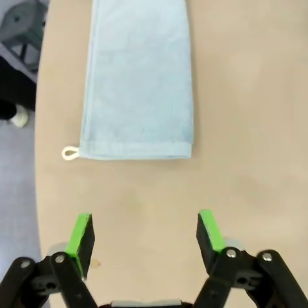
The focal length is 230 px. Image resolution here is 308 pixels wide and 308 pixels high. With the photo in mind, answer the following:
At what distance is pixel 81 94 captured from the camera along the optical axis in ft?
1.193

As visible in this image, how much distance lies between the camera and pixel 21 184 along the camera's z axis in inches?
52.57

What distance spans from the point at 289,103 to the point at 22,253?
164.7 centimetres

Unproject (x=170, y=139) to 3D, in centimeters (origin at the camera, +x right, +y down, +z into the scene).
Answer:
(2.4, -2.1, 33.5)

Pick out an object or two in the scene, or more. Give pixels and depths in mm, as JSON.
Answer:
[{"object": "cloth", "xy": [137, 96], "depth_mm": 347}]

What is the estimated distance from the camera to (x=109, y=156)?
34.5 centimetres

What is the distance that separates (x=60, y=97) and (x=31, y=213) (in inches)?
48.00

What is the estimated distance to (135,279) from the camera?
1.055 ft

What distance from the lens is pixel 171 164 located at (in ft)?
1.092

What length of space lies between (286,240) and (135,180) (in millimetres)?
248

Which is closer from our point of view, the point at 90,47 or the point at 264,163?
the point at 264,163

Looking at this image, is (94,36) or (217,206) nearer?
(217,206)

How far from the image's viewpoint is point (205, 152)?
328 millimetres

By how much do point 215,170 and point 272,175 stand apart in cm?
8.7

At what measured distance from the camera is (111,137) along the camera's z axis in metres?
0.348

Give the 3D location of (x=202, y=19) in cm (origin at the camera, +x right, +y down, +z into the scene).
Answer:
(8.4, -22.9, 34.6)

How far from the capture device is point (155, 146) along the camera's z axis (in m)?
0.337

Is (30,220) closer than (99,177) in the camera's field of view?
No
